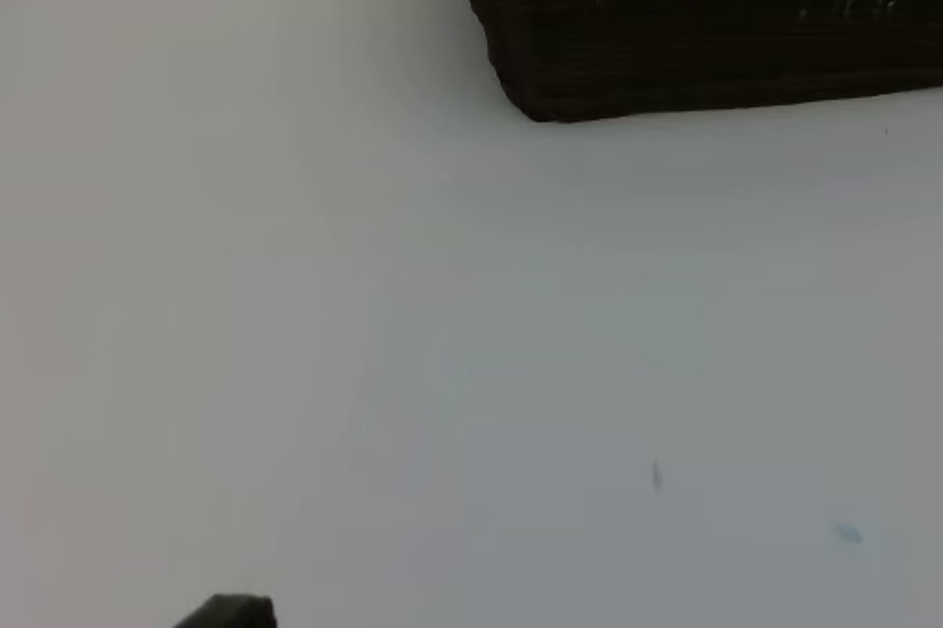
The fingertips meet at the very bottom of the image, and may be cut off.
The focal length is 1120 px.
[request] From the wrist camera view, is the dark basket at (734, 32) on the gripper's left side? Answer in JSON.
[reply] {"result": false}
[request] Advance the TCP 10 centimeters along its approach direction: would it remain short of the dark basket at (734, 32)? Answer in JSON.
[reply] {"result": true}
